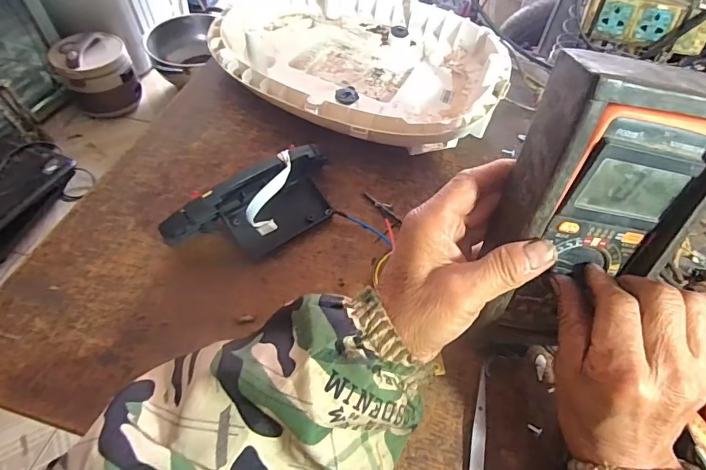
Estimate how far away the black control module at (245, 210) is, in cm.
41.9
